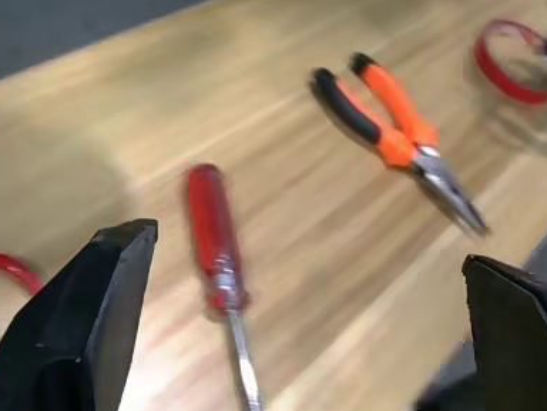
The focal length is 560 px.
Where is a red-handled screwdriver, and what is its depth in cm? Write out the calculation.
Position in the image: (210, 209)
Edge pixels: (208, 298), (243, 291)
Apparent size = √((243 − 208)² + (298 − 291)²) = 36 px
Real size ≈ 1.9 cm
Distance = focal length × real size ÷ apparent size = 560 × 1.9 ÷ 36 = 29.6 cm
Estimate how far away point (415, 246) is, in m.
0.358
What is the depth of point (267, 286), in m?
0.319
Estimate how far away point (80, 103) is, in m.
0.352
